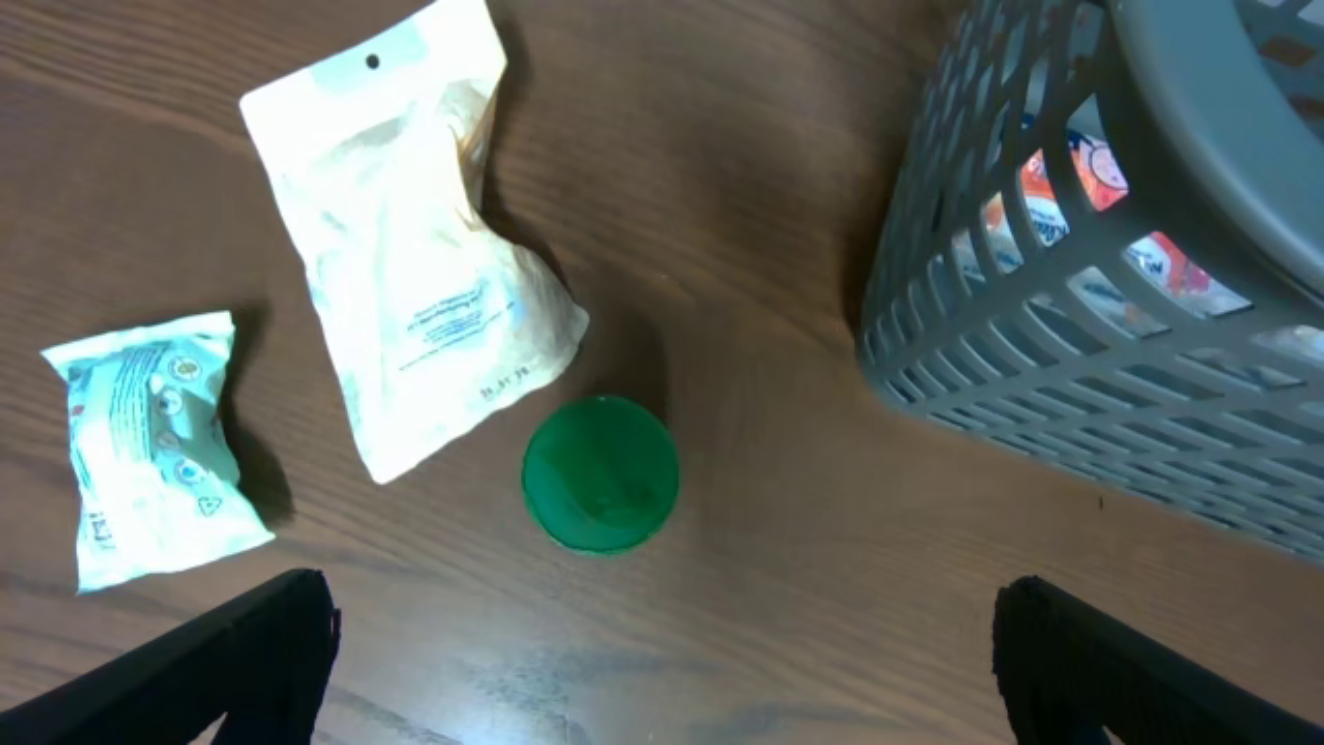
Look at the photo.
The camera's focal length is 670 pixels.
Q1. the green plastic lid how wide
Roughly is fine.
A1. 0.06 m

Q2. Of the two, the white pouch located at [452, 319] and the green plastic lid, which one is farther back?
A2. the white pouch

Q3. Roughly how far is the white pouch located at [452, 319] from the green plastic lid located at [600, 456] in the actual scene? Roughly is fine.
A3. 0.11 m

